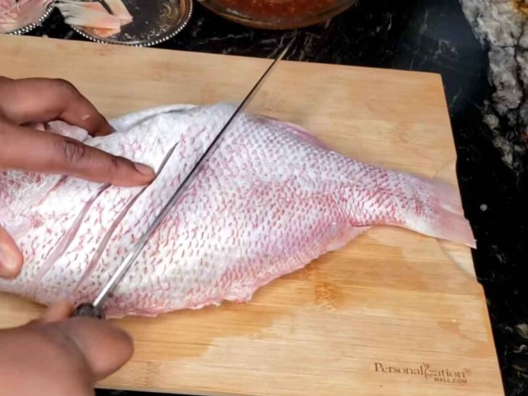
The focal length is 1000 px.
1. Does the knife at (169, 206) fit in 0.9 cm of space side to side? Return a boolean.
False
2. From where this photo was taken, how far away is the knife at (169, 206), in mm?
Approx. 573 mm.
